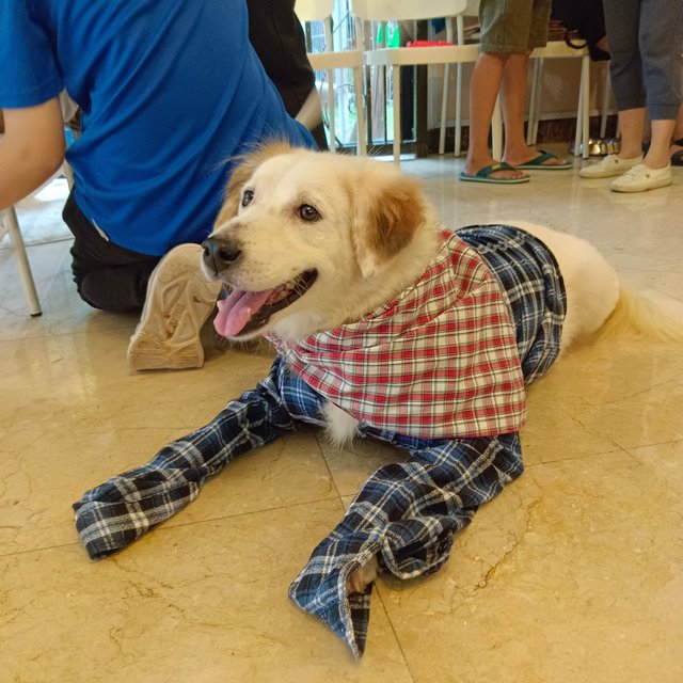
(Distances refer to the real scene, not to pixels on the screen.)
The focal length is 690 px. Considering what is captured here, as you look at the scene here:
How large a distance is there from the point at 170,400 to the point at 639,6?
3.03m

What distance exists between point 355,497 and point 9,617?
522 mm

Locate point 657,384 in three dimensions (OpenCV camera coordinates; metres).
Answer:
(0.70, 0.10, 1.52)

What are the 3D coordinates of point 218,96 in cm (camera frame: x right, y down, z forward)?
(-30, -60, 168)

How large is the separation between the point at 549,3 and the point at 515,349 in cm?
307

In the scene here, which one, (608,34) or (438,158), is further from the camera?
(438,158)

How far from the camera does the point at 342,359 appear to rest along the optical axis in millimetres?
1214

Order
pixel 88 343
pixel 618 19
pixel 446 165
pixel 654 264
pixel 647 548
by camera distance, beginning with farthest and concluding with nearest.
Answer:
pixel 446 165
pixel 618 19
pixel 654 264
pixel 88 343
pixel 647 548

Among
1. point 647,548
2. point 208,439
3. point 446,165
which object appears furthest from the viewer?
point 446,165

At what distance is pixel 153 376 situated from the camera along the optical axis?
1.69 meters

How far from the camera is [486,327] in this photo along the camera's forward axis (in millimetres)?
1239

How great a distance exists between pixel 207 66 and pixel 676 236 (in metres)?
1.83

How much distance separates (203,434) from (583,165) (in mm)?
3669

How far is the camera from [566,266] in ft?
5.31

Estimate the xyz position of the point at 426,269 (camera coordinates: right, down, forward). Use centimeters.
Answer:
(15, -13, 122)

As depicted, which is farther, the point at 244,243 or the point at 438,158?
the point at 438,158

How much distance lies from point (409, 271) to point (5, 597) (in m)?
0.80

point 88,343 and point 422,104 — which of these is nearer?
point 88,343

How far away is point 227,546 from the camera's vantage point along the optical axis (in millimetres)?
1071

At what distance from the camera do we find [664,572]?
3.19 feet

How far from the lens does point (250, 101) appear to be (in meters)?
1.74

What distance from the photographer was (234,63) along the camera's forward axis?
5.52ft

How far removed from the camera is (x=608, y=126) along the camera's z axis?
530 centimetres
